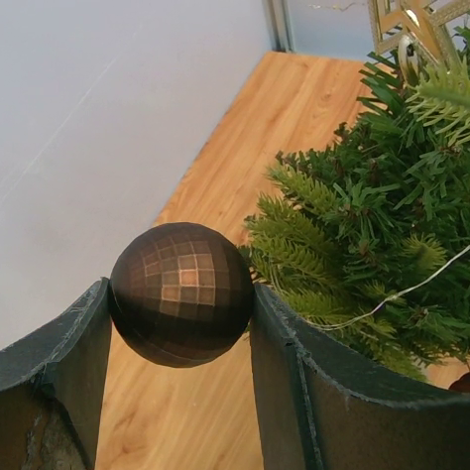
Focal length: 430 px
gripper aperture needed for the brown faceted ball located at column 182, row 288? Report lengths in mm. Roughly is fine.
Roughly 44 mm

